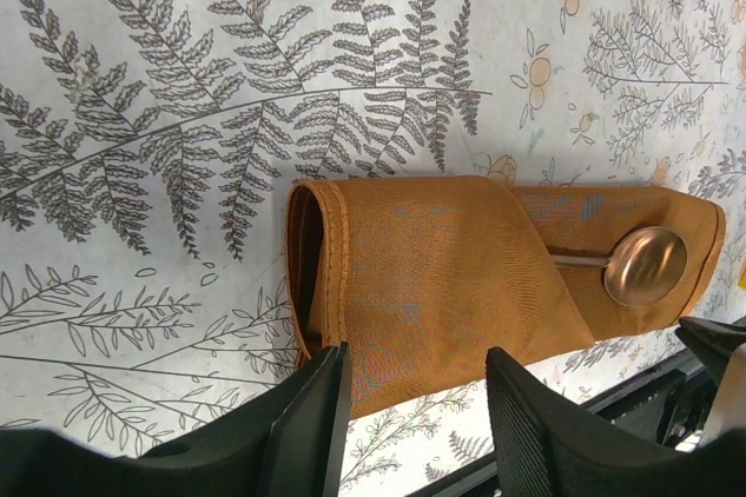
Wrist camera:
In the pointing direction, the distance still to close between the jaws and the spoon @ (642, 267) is 0.105 metres.
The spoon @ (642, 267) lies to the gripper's right.
